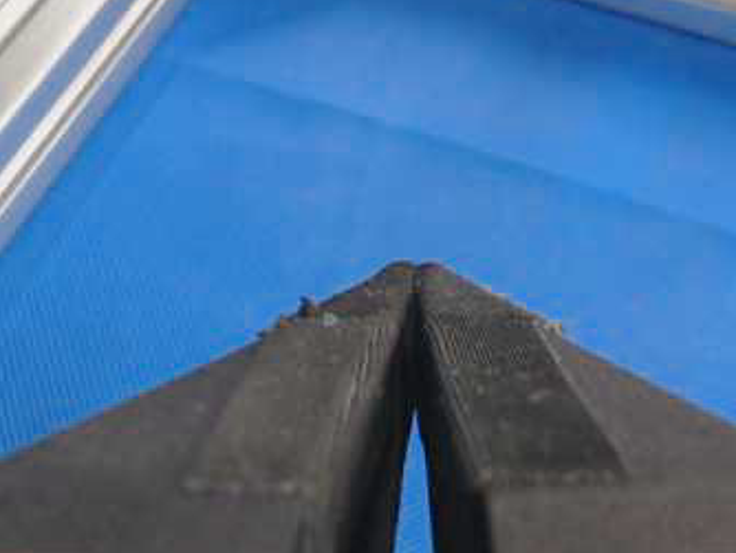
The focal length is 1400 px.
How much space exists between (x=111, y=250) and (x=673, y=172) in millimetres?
114

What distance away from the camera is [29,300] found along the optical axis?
0.857ft

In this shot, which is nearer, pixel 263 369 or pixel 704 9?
pixel 263 369

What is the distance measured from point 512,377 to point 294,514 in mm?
33

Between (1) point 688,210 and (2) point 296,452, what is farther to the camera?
(1) point 688,210

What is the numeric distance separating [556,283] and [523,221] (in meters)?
0.016

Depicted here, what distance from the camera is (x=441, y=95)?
30.0 cm

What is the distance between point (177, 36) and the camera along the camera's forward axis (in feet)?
1.010

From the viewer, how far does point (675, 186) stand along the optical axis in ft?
0.935

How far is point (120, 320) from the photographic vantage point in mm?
259

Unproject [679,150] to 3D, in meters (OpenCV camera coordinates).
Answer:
(0.065, -0.026, 0.292)

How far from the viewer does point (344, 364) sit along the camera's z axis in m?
0.113

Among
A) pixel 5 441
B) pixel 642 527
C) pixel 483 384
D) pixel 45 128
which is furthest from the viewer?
pixel 45 128

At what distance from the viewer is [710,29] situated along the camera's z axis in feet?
1.016

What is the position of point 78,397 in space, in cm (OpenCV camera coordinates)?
(-5.1, 2.1, 24.8)

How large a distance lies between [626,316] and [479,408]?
0.169 meters

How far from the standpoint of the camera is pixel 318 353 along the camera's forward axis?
0.380 feet

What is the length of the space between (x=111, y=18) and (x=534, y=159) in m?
0.092

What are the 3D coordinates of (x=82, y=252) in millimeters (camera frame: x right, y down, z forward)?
(-54, -5, 269)

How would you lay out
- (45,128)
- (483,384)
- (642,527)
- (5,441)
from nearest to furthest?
(642,527), (483,384), (5,441), (45,128)

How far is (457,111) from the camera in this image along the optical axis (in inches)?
11.68

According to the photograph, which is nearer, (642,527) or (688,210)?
(642,527)
